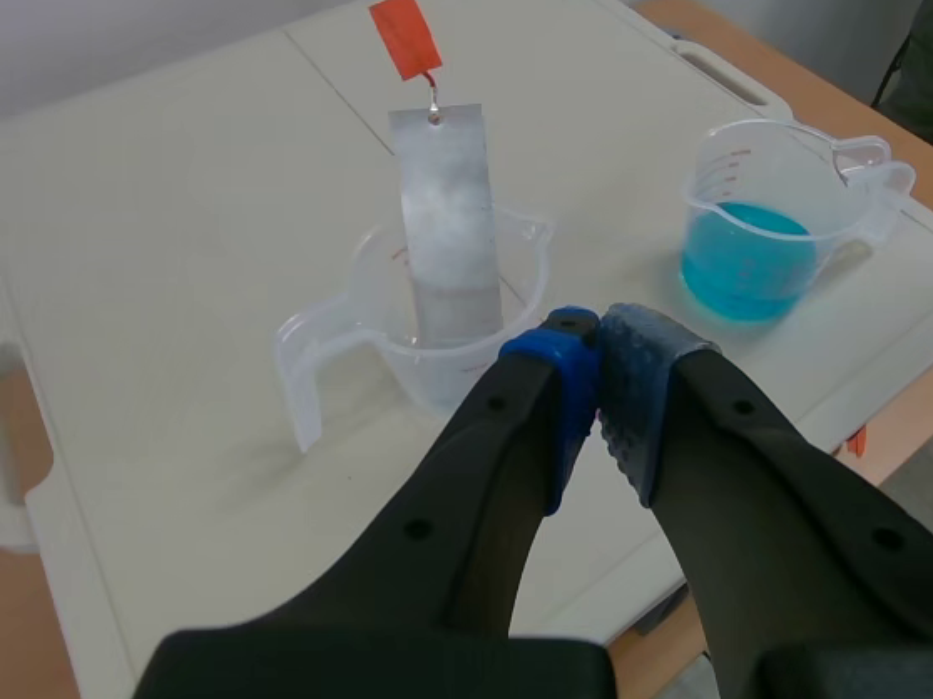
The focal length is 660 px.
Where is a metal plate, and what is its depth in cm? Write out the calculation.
Position in the image: (448, 241)
Edge pixels: (403, 222), (493, 210)
Size in the image = sqrt((493 - 403)**2 + (222 - 210)**2) = 91 px
Physical size ~ 4.4 cm
Distance from the camera = focal length * physical size / size in the image = 660 * 4.4 / 91 = 31.9 cm
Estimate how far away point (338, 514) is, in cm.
32.2
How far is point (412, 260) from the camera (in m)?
0.330
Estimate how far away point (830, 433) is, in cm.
35.1
